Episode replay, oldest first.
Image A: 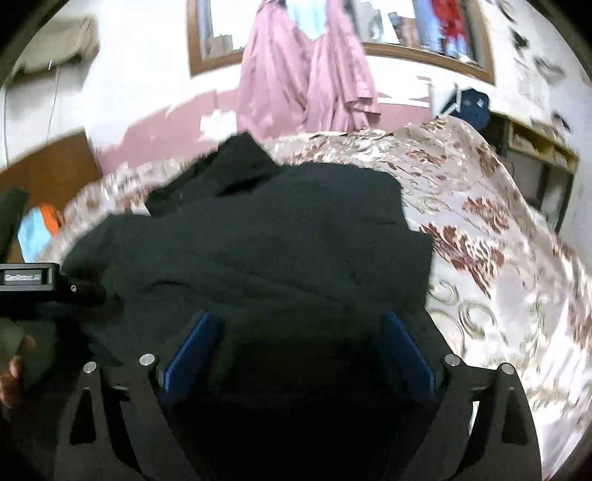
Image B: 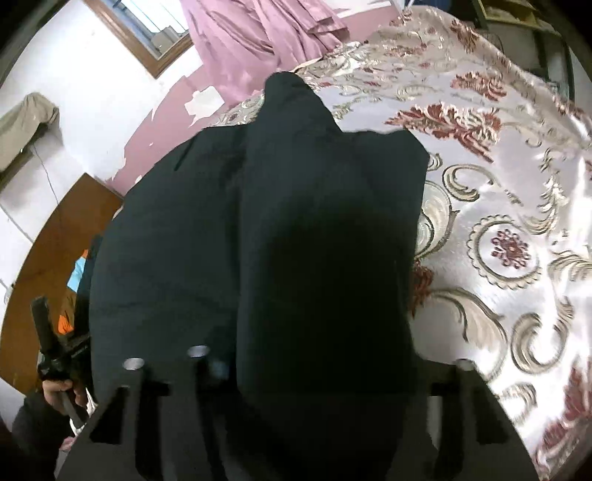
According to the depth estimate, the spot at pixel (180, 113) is 97 centimetres from the camera.
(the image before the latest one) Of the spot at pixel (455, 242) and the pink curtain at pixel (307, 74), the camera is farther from the pink curtain at pixel (307, 74).
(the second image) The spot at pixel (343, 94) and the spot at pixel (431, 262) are 31 centimetres apart.
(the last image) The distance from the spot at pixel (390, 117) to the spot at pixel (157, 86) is 126 centimetres.
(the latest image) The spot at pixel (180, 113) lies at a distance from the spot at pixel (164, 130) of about 15 centimetres.
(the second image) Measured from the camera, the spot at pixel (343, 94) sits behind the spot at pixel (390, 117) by 6 centimetres.
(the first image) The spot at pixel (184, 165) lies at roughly 81 centimetres from the camera.
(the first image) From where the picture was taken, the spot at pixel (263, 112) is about 94 centimetres away.
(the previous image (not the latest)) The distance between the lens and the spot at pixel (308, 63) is 80 centimetres.
